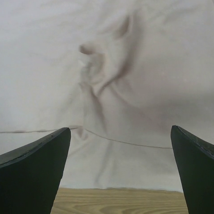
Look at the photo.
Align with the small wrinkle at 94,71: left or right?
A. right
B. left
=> B. left
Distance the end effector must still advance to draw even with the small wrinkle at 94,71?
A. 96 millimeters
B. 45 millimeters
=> A. 96 millimeters
